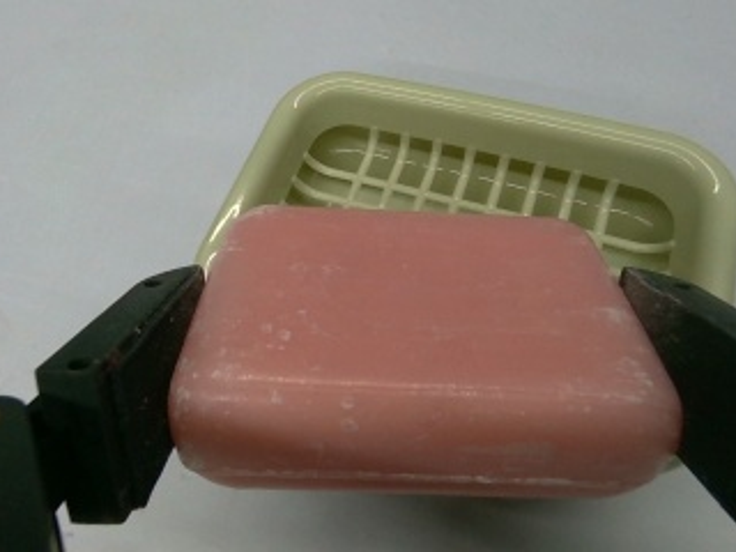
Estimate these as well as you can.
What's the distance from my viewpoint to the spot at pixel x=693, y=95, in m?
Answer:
Approximately 0.168 m.
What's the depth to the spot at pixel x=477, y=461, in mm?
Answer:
Approximately 66 mm.
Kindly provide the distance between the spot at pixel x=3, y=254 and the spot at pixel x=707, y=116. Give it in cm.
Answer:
Approximately 24.4 cm.
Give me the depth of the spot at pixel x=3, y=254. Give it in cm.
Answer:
Approximately 17.4 cm.
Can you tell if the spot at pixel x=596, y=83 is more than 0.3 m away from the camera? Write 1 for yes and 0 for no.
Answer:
0
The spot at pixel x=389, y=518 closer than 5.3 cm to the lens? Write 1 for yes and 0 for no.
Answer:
0
